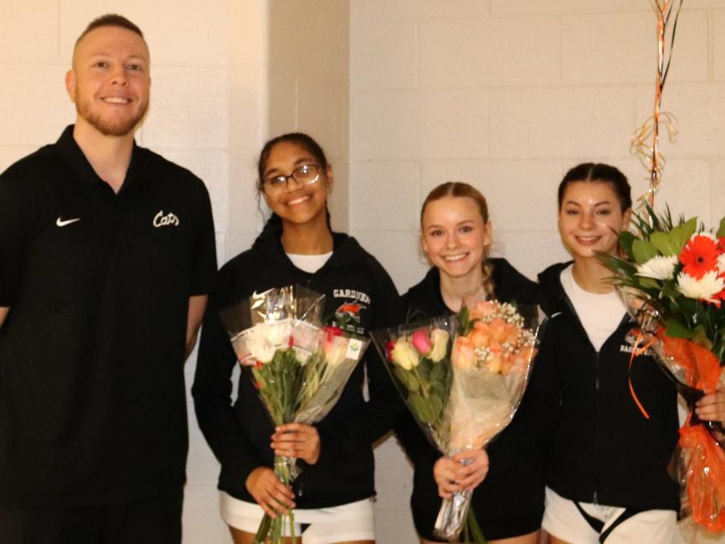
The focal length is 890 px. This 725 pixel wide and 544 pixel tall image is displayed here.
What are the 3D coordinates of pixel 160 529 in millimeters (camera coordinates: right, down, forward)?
(-566, 720, 2486)

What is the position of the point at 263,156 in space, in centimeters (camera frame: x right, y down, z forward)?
(-32, -38, 290)

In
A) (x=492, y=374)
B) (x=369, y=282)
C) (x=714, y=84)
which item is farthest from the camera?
(x=714, y=84)

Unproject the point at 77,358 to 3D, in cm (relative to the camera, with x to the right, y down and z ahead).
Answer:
(-76, 23, 237)

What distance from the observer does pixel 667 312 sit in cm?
244

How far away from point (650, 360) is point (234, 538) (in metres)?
1.40

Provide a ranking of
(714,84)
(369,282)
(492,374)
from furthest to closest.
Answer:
1. (714,84)
2. (369,282)
3. (492,374)

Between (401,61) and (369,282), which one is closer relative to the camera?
(369,282)

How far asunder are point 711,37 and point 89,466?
2.79 m

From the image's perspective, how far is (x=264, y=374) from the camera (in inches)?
92.9

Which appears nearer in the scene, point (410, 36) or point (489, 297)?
point (489, 297)

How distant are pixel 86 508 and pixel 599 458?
1.50m

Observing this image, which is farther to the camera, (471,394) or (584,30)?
(584,30)

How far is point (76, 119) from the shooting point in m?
2.83

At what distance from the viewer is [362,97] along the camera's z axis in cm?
378

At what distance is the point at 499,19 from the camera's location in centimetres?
366

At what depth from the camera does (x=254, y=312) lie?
245cm

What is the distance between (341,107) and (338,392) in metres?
1.59

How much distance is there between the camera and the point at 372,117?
377 centimetres

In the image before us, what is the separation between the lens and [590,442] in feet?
8.96

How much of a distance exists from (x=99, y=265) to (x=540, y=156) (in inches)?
76.2

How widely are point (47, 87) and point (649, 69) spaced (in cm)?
229

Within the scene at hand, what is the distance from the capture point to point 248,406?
2.74 m
